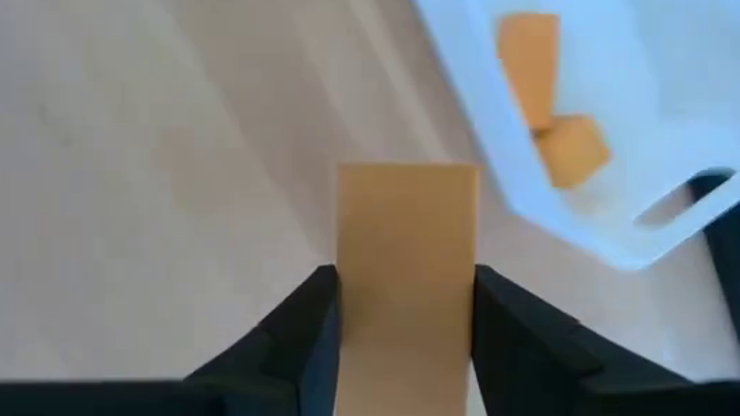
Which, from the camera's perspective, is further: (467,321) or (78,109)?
(78,109)

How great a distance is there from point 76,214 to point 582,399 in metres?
0.23

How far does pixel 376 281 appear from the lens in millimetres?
104

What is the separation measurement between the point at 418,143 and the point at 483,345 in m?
0.19

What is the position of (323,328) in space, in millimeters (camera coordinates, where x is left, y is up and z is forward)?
(8, -21, 77)

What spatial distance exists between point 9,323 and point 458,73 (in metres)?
0.26

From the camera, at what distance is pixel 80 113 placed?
0.675 ft

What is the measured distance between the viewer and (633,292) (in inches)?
13.12

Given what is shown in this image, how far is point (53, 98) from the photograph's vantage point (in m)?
0.20

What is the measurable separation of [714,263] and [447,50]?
27.8 centimetres

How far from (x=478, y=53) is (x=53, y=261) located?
0.745 feet

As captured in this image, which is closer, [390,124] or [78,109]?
[78,109]

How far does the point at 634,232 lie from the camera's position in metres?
0.23

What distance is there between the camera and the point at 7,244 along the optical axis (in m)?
0.20

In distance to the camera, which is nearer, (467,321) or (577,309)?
(467,321)

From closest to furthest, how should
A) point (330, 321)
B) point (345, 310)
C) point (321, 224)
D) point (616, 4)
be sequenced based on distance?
1. point (330, 321)
2. point (345, 310)
3. point (321, 224)
4. point (616, 4)

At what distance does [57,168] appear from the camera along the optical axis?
0.676ft

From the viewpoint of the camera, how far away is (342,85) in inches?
9.56

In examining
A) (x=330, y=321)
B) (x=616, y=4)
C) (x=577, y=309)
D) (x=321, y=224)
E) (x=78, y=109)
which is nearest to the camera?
(x=330, y=321)

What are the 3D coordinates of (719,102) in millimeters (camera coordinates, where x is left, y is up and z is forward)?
(-197, 59, 264)

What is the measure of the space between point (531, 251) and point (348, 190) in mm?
226

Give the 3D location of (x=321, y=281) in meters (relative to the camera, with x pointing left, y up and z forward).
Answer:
(0.011, -0.016, 0.098)

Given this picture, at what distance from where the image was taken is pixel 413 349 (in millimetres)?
104
